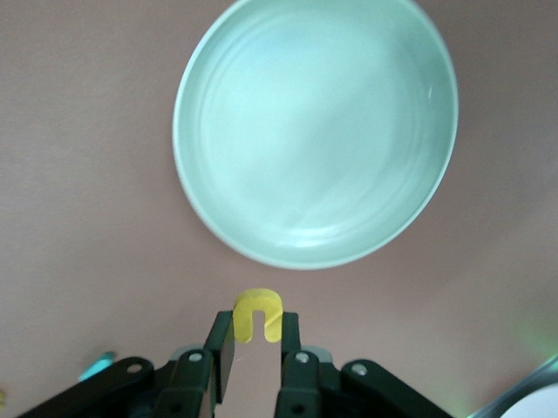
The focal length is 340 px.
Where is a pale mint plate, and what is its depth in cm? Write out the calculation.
Position in the image: (315, 124)
Edges: (173, 134), (454, 134)
Size in pixels = 454 - 173 = 281 px
True size ≈ 19.5 cm
Distance from the camera = focal length · true size / size in pixels = 340 · 19.5 / 281 = 23.6 cm
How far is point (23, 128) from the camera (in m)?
0.219
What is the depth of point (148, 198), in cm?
25.0
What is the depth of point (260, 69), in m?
0.225
